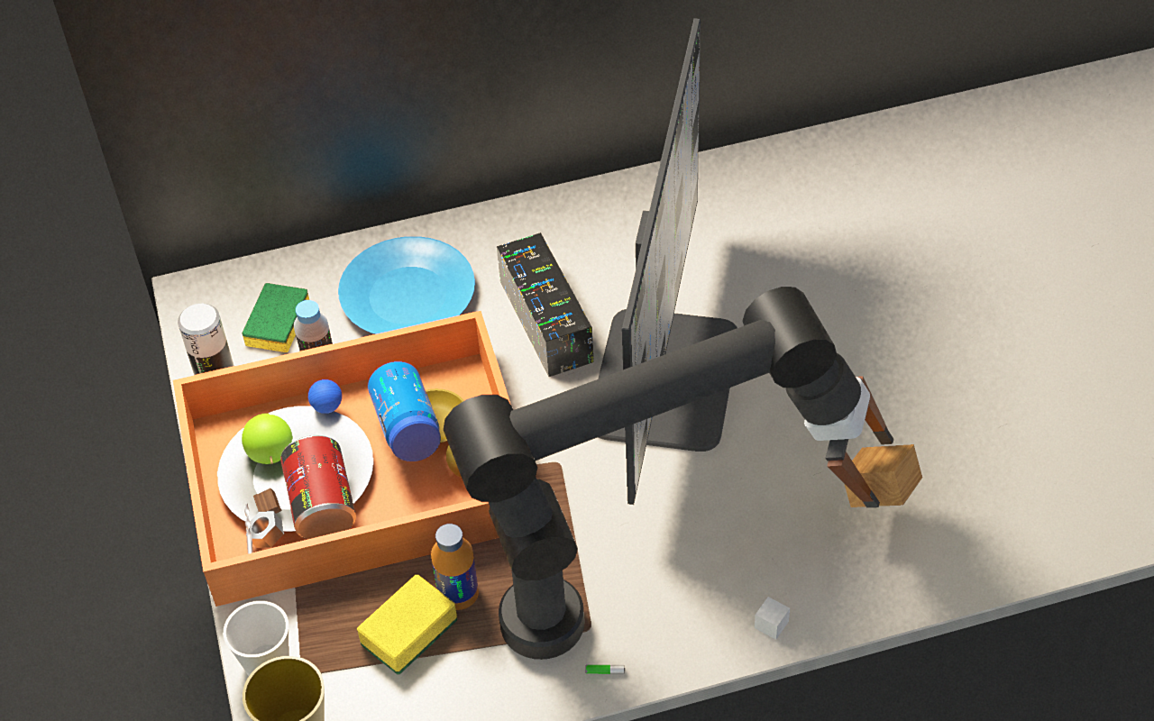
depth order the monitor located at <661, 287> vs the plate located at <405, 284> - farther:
plate
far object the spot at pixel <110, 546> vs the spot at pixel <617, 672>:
spot at pixel <110, 546>
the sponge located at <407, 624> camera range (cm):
210
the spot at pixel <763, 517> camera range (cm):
222
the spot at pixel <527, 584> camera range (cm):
202
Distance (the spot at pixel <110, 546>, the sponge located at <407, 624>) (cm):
126
